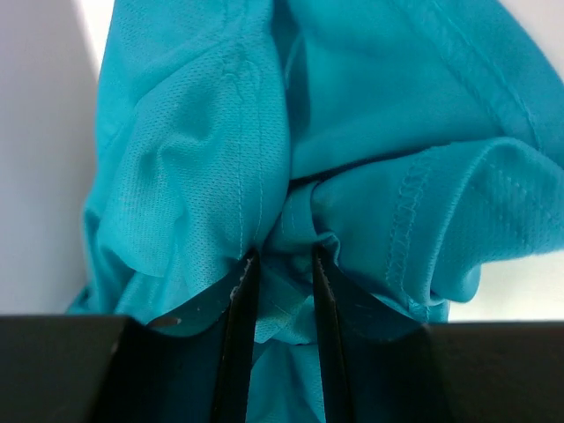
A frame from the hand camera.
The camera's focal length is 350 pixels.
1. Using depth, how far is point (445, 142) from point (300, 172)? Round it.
~2in
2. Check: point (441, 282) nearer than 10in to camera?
yes
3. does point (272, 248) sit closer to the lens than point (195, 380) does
no
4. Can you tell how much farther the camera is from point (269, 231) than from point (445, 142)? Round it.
~1in
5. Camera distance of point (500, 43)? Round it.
~4in
